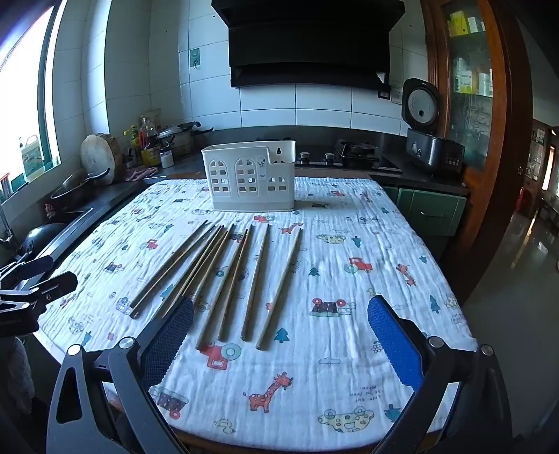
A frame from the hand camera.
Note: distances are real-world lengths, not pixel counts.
Prompt: If I drew a straight line from point 195,339 to point 168,110, how long would it be? A rough figure will do. Answer in a sentence.
Response: The 3D distance between point 195,339 and point 168,110 comes to 147 cm.

Prompt: If I drew a straight line from point 225,224 to point 401,185, how long would it be? A rough figure will do. Answer in a sentence.
Response: The 3D distance between point 225,224 and point 401,185 comes to 71 cm.

Prompt: If I drew a straight line from point 166,153 to point 436,254, how long would it be? A rough figure will do. Answer in a sentence.
Response: The 3D distance between point 166,153 and point 436,254 comes to 148 cm.

Prompt: Which is farther from the spot the photo was taken from, point 114,238 or point 168,110? Answer in a sentence.
Response: Looking at point 114,238 and point 168,110, the one further back is point 168,110.

Prompt: how far away is point 436,254 from the camera in this shot
A rough figure will do. Answer in a sentence.
Response: Point 436,254 has a depth from the camera of 90 cm.

Prompt: What is the depth value of point 401,185? A rough figure will do. Answer in a sentence.
Response: Point 401,185 has a depth from the camera of 75 cm.

Prompt: Give the depth of point 225,224 relative to the camera. A rough figure will do. Answer in a sentence.
Response: The z-distance from the camera to point 225,224 is 42 cm.

Prompt: What's the range from the camera to point 166,153? A rough figure will do. Answer in a sentence.
Response: Relative to the camera, point 166,153 sits at a depth of 92 cm.

